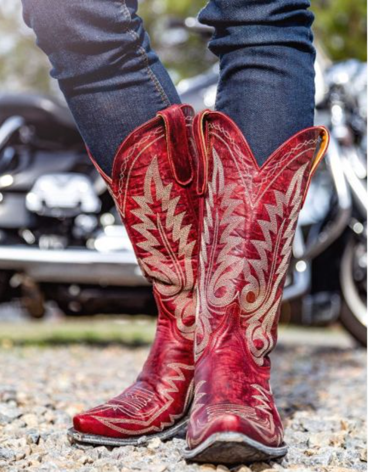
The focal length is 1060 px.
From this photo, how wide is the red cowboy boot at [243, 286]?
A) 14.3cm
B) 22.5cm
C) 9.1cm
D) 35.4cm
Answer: C)
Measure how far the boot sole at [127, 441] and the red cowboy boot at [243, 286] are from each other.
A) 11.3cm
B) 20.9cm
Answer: B)
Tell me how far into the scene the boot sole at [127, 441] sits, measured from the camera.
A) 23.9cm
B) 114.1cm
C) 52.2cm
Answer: B)
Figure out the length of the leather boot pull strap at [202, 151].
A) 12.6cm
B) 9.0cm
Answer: B)
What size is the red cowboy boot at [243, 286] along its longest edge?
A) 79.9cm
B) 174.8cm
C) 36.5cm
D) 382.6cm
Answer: C)
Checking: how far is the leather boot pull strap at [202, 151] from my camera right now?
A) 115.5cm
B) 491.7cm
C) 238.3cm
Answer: A)
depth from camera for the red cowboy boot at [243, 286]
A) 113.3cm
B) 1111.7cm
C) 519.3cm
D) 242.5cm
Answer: A)
